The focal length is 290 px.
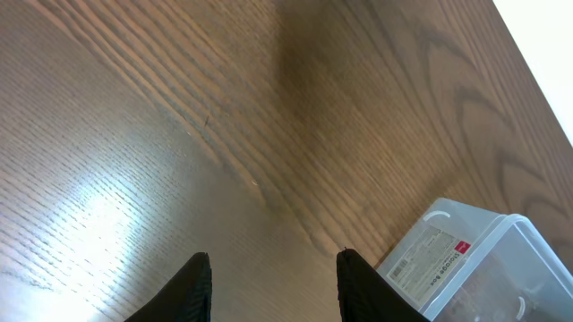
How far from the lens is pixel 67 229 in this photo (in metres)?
0.254

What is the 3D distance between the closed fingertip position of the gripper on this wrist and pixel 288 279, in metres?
0.250

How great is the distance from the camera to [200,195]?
0.281m

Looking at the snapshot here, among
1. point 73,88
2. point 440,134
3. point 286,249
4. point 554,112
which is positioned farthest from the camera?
point 554,112

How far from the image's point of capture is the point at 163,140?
0.263m

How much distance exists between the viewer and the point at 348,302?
8.2 cm

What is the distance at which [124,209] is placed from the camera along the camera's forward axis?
265 millimetres

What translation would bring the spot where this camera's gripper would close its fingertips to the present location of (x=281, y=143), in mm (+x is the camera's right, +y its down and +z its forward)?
(-6, -52, 200)

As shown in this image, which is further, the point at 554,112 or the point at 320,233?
the point at 554,112

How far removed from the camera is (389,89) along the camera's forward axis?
1.048 feet

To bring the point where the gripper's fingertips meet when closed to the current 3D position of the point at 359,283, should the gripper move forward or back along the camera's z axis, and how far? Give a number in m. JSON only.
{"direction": "back", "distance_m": 0.023}

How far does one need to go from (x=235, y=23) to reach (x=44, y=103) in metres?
0.171

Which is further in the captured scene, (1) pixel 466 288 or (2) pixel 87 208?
(1) pixel 466 288

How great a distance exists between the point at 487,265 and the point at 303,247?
0.269 meters

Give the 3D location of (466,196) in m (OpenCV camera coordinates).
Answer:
(0.234, 0.045, 0.379)

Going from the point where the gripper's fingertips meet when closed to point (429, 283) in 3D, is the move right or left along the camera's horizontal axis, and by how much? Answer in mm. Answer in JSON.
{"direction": "right", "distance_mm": 137}

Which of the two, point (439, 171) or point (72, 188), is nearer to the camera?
point (72, 188)

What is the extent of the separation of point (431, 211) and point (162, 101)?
0.325 metres

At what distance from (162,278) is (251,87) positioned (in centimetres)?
20.7

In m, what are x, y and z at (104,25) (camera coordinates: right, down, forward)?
(-0.151, -0.112, 0.235)

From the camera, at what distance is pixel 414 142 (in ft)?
1.119

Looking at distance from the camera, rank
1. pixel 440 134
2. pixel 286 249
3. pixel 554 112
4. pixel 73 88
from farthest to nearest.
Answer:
1. pixel 554 112
2. pixel 440 134
3. pixel 286 249
4. pixel 73 88

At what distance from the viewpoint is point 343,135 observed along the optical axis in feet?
1.026

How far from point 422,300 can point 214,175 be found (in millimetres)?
230

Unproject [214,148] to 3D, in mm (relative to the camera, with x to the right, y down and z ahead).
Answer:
(-70, -13, 277)

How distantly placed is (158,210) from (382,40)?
0.285 m

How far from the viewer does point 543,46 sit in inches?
14.46
